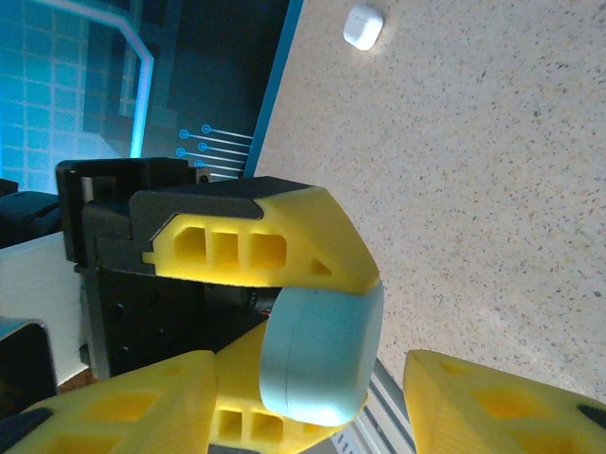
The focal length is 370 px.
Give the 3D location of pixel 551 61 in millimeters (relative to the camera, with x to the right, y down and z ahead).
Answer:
(183, -126, 271)

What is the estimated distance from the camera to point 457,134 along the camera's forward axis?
13.23 inches

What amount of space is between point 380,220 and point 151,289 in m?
0.318

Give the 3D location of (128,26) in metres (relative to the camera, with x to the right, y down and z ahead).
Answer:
(-0.278, -0.322, 0.578)

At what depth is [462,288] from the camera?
323mm

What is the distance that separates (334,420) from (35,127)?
27.73 inches

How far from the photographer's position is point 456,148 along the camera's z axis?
1.103ft

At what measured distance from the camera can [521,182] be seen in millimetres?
285

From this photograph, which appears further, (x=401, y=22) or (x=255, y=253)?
(x=401, y=22)

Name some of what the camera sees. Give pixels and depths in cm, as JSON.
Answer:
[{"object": "teal case", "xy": [317, 355], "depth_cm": 9.0}]

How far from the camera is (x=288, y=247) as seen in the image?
9.9 centimetres

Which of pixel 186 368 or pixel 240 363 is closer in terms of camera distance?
pixel 186 368

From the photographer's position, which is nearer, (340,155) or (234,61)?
(340,155)

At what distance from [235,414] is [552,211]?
10.19 inches

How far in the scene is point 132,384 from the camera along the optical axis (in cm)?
7.2

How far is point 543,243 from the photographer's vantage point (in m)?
0.268

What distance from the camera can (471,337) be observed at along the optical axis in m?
0.314

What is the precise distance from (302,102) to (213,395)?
0.544m
